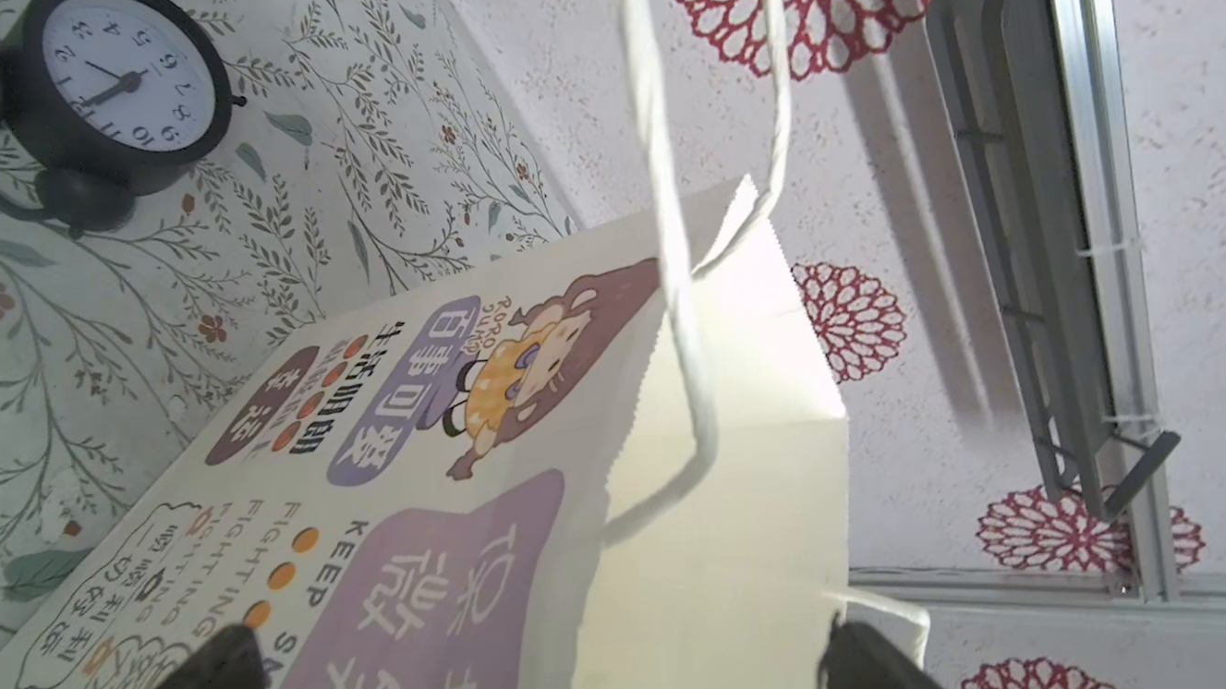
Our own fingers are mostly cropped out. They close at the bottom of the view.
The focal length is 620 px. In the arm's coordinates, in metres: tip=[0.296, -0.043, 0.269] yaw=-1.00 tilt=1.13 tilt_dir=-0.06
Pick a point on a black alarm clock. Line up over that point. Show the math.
Black alarm clock: pixel (101, 90)
Spot straight below the gripper: (21, 596)
Offset right in the picture ≈ -0.025 m (measured in the arm's xy plane; from this camera angle, the point appears right of the landing spot)
Offset up in the picture ≈ 0.196 m
Picture right, in the arm's axes = (cos(yaw), sin(yaw)) = (cos(-1.00), sin(-1.00)) = (0.540, -0.841)
Picture up, in the arm's axes = (-sin(yaw), cos(yaw)) = (0.841, 0.540)
Move = offset right * picture right + offset up * picture up = -0.025 * (0.540, -0.841) + 0.196 * (0.841, 0.540) = (0.151, 0.127) m
Goal = tip + move = (0.296, -0.043) + (0.151, 0.127) = (0.447, 0.084) m
Distance to move = sqrt(0.151^2 + 0.127^2) = 0.197 m
Lined up already (within 0.02 m)? 0.197 >= 0.02, so no
